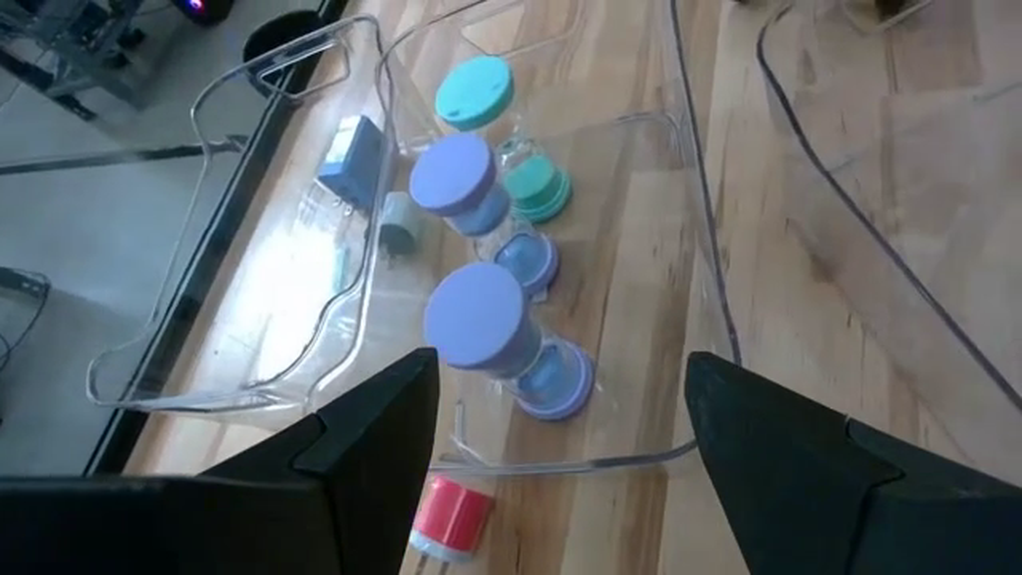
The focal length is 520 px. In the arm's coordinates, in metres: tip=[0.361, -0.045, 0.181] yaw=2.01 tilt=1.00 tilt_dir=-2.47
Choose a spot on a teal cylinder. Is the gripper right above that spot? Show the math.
Teal cylinder: at (476, 93)
Spot straight below the gripper: (655, 527)
Error right in the image ≈ -0.048 m
Error up in the image ≈ 0.189 m
Image right, in the arm's axes = (cos(yaw), sin(yaw)) = (cos(2.01), sin(2.01)) = (-0.425, 0.905)
Image up, in the arm's axes = (-sin(yaw), cos(yaw)) = (-0.905, -0.425)
Move = error right × image right + error up × image up = -0.048 × (-0.425, 0.905) + 0.189 × (-0.905, -0.425) = (-0.151, -0.124) m
Goal = tip + move = (0.361, -0.045) + (-0.151, -0.124) = (0.210, -0.169) m
Distance to move = √((-0.151)² + (-0.124)²) = 0.195 m
Lined up (within 0.02 m)? 0.195 ≥ 0.02, so no
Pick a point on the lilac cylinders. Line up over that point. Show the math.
Lilac cylinders: at (478, 320)
Spot straight below the gripper: (655, 527)
Error right in the image ≈ -0.047 m
Error up in the image ≈ 0.060 m
Image right, in the arm's axes = (cos(yaw), sin(yaw)) = (cos(2.01), sin(2.01)) = (-0.425, 0.905)
Image up, in the arm's axes = (-sin(yaw), cos(yaw)) = (-0.905, -0.425)
Move = error right × image right + error up × image up = -0.047 × (-0.425, 0.905) + 0.060 × (-0.905, -0.425) = (-0.034, -0.068) m
Goal = tip + move = (0.361, -0.045) + (-0.034, -0.068) = (0.327, -0.113) m
Distance to move = √((-0.034)² + (-0.068)²) = 0.076 m
Lined up already (within 0.02 m)? 0.076 ≥ 0.02, so no
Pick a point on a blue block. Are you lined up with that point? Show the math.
Blue block: at (350, 155)
Spot straight below the gripper: (655, 527)
Error right in the image ≈ -0.176 m
Error up in the image ≈ 0.254 m
Image right, in the arm's axes = (cos(yaw), sin(yaw)) = (cos(2.01), sin(2.01)) = (-0.425, 0.905)
Image up, in the arm's axes = (-sin(yaw), cos(yaw)) = (-0.905, -0.425)
Move = error right × image right + error up × image up = -0.176 × (-0.425, 0.905) + 0.254 × (-0.905, -0.425) = (-0.155, -0.267) m
Goal = tip + move = (0.361, -0.045) + (-0.155, -0.267) = (0.206, -0.312) m
Distance to move = √((-0.155)² + (-0.267)²) = 0.309 m
Lined up (within 0.02 m)? 0.309 ≥ 0.02, so no
